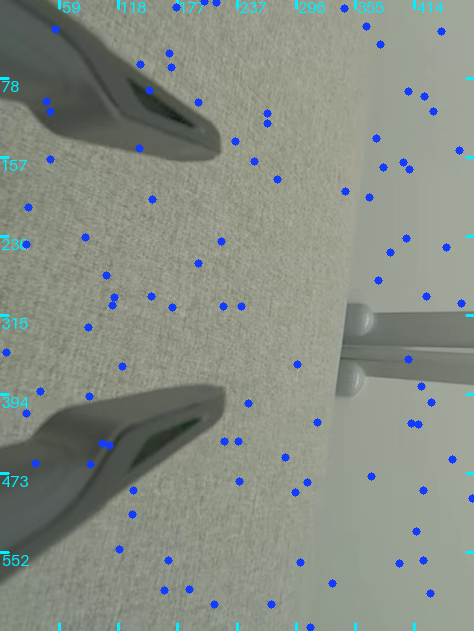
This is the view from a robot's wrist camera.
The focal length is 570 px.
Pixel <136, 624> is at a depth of 21.5 centimetres.
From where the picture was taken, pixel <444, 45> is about 69.2 centimetres away.
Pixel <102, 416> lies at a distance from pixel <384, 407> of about 55.7 centimetres.
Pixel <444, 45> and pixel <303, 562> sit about 65.5 centimetres from each other.
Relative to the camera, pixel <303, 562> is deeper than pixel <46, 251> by 13.2 centimetres.
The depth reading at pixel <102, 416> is 9.0 centimetres.
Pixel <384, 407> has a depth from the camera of 61.2 centimetres.
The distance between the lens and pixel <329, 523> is 61.1 centimetres.
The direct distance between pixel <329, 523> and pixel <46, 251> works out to 51.6 centimetres.
